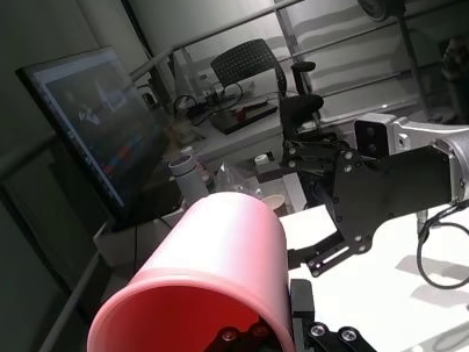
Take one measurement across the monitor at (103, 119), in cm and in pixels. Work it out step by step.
Real size ≈ 46.8 cm
Opposite edges: (62, 58), (165, 212)
Size in pixels = √((165 − 62)² + (212 − 58)²) = 185 px
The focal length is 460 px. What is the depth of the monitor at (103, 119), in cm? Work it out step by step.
Depth = focal length × real size ÷ size in pixels = 460 × 46.8 ÷ 185 = 116.4 cm
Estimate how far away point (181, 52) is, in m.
3.37
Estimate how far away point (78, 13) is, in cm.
232.5
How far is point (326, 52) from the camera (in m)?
3.23
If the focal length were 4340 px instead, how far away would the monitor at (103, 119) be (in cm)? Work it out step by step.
Depth = focal length × real size ÷ size in pixels = 4340 × 46.8 ÷ 185 = 1097.9 cm
